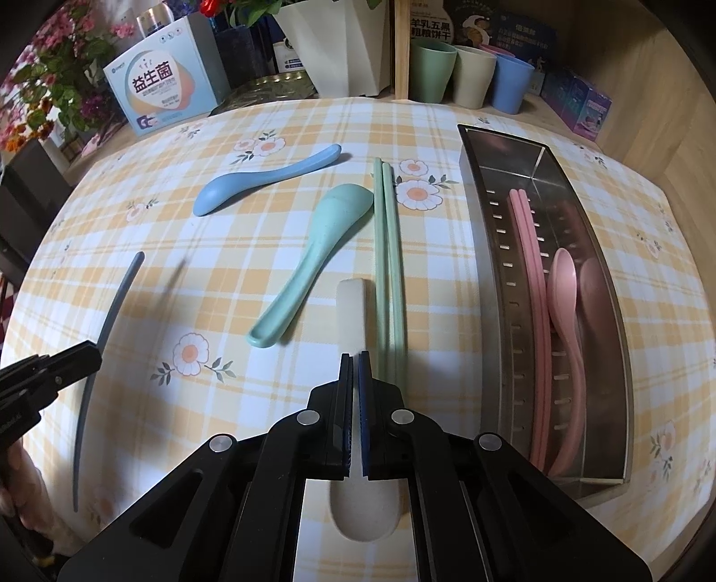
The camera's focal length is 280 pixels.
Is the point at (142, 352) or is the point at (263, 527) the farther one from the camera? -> the point at (142, 352)
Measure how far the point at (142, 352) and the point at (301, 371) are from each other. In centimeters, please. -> 12.9 cm
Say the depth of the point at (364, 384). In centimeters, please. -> 9.6 cm
